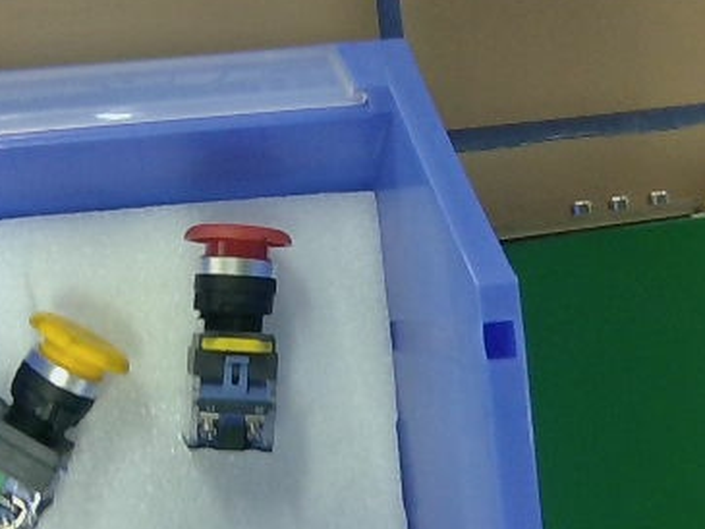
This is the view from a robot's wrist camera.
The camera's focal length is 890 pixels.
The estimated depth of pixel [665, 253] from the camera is 31.7 cm.
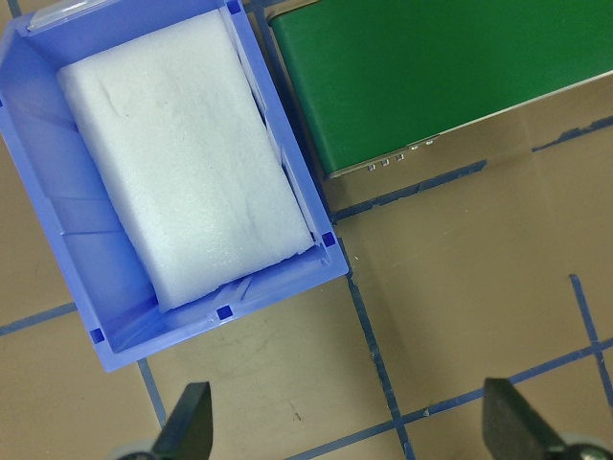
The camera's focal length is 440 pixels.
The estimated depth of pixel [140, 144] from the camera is 42.7 cm.
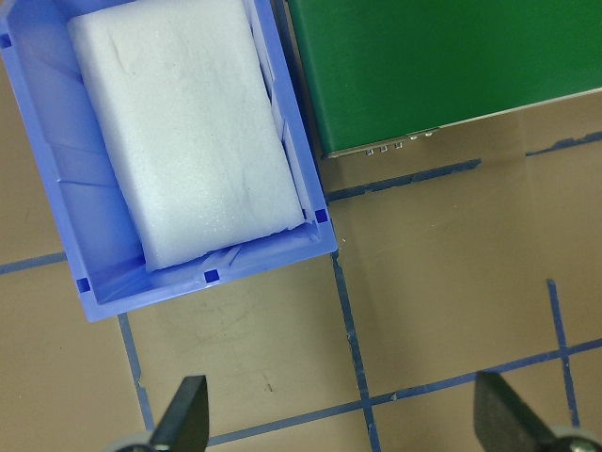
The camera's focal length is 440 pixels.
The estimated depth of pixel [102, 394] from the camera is 47.0 cm.
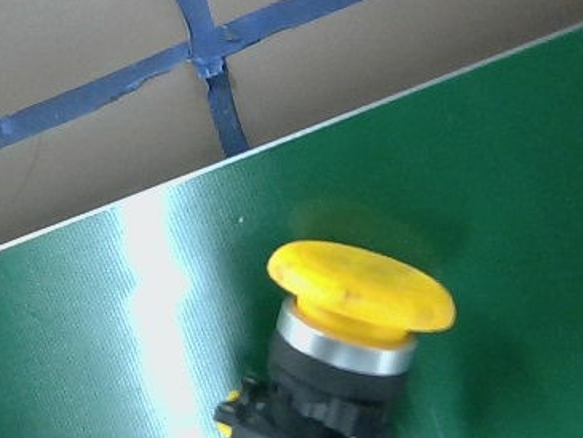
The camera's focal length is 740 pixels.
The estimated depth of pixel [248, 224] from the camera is 17.6 cm.
